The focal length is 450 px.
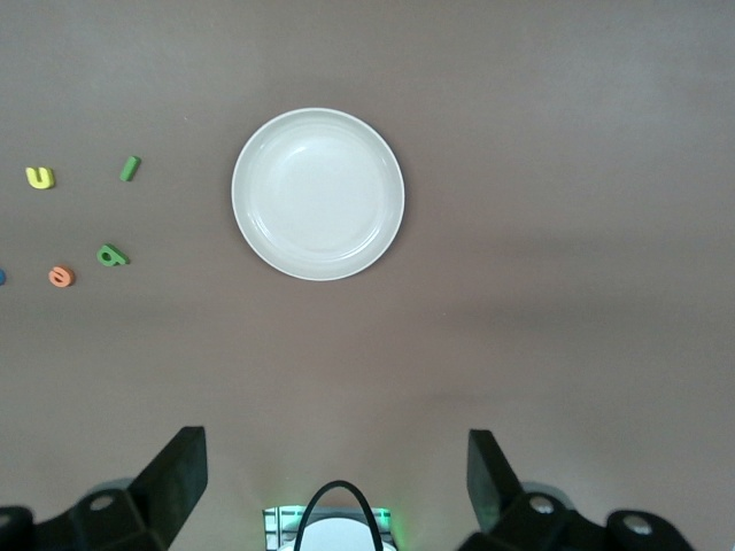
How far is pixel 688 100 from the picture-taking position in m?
0.508

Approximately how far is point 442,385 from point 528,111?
367 millimetres

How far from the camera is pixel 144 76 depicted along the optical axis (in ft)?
1.611

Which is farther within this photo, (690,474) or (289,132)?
(690,474)

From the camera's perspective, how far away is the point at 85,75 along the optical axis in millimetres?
489

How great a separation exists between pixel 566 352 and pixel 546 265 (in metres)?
0.132

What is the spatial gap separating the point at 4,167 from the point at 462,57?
1.791 feet

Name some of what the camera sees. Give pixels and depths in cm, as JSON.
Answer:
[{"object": "beige plate", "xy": [318, 194], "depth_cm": 53.2}]

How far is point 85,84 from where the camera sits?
492mm

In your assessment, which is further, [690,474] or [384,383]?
[690,474]

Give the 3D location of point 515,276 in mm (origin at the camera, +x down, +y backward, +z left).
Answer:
(-2, -570, -186)

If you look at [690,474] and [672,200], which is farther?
[690,474]

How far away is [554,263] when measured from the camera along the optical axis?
1.855 ft

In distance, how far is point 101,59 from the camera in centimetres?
48.5

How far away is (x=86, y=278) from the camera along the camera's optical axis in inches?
22.17

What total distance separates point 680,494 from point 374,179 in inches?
26.45

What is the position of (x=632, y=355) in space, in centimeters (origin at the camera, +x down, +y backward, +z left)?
(10.7, -60.7, -36.0)

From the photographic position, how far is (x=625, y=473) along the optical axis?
2.191ft
